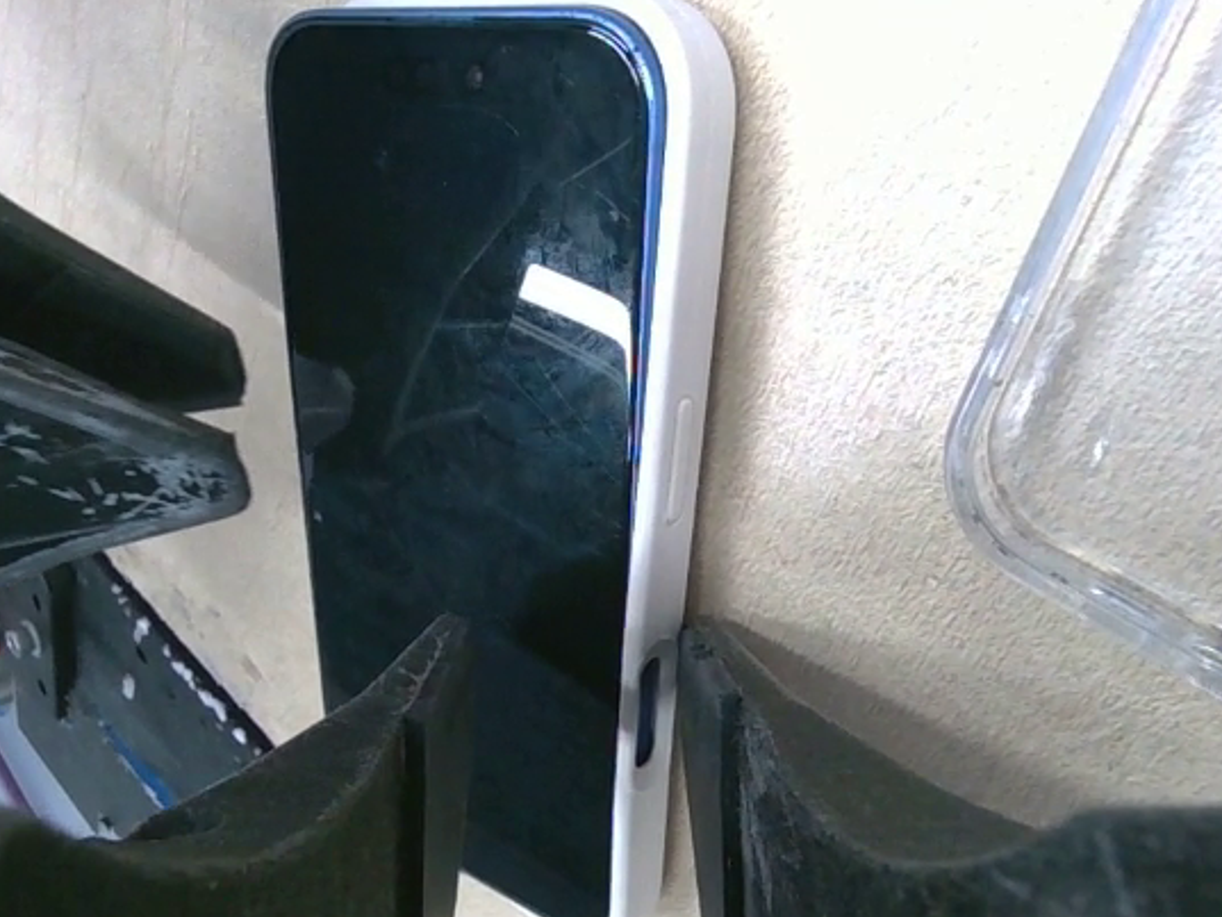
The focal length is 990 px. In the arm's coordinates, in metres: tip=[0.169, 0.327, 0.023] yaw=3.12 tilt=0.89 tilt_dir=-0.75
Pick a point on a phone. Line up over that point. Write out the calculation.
Phone: pixel (506, 119)
Going straight down, the gripper lands at: (576, 635)
Offset right in the image ≈ -0.007 m
Offset up in the image ≈ 0.073 m
Image right, in the arm's axes = (cos(yaw), sin(yaw)) = (cos(3.12), sin(3.12)) = (-1.000, 0.022)
Image up, in the arm's axes = (-sin(yaw), cos(yaw)) = (-0.022, -1.000)
Move = offset right × image right + offset up × image up = -0.007 × (-1.000, 0.022) + 0.073 × (-0.022, -1.000) = (0.005, -0.073) m
Goal = tip + move = (0.169, 0.327) + (0.005, -0.073) = (0.174, 0.254) m
Length of the move = √(0.005² + (-0.073)²) = 0.073 m
Already lined up (within 0.02 m)? 0.073 ≥ 0.02, so no
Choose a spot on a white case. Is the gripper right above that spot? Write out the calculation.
White case: pixel (699, 85)
Going straight down, the gripper lands at: (576, 635)
Offset right in the image ≈ 0.017 m
Offset up in the image ≈ 0.075 m
Image right, in the arm's axes = (cos(yaw), sin(yaw)) = (cos(3.12), sin(3.12)) = (-1.000, 0.022)
Image up, in the arm's axes = (-sin(yaw), cos(yaw)) = (-0.022, -1.000)
Move = offset right × image right + offset up × image up = 0.017 × (-1.000, 0.022) + 0.075 × (-0.022, -1.000) = (-0.019, -0.075) m
Goal = tip + move = (0.169, 0.327) + (-0.019, -0.075) = (0.150, 0.252) m
Length of the move = √((-0.019)² + (-0.075)²) = 0.077 m
Lined up (within 0.02 m)? 0.077 ≥ 0.02, so no
